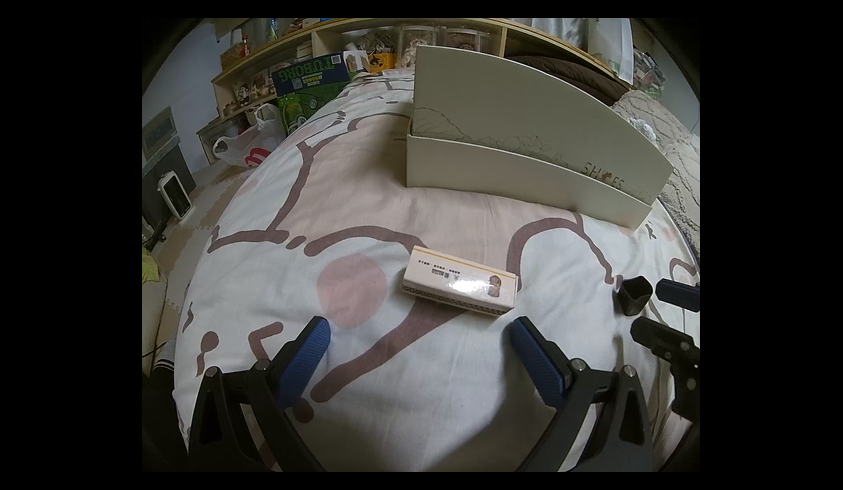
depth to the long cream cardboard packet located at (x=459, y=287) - 9.7cm
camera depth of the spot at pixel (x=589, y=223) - 16.0cm
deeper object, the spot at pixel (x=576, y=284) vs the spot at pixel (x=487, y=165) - the spot at pixel (x=487, y=165)
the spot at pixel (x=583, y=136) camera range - 11.2cm
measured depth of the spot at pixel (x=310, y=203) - 14.8cm
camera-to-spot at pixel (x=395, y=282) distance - 11.6cm
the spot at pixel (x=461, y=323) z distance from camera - 10.5cm
